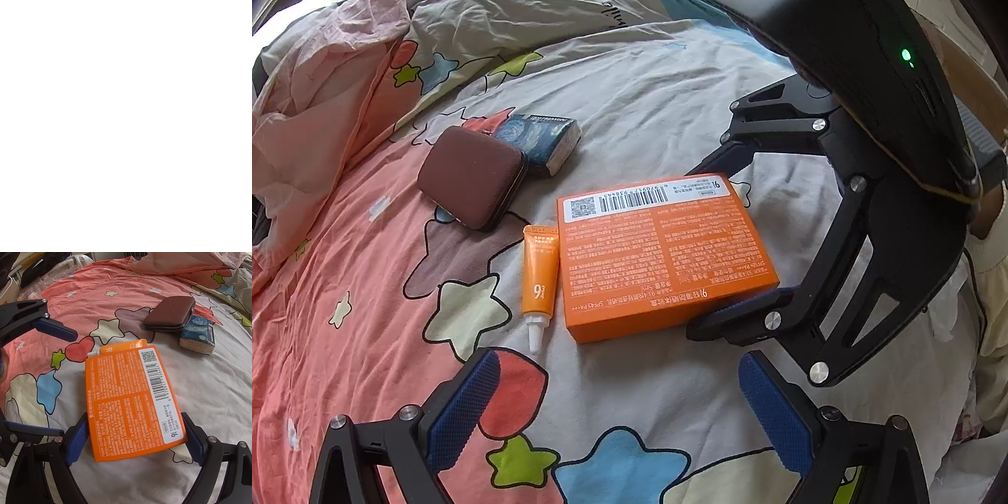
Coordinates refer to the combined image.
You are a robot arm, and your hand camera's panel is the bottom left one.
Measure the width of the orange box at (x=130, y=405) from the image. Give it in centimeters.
7.4
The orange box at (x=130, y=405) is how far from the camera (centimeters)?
9.5
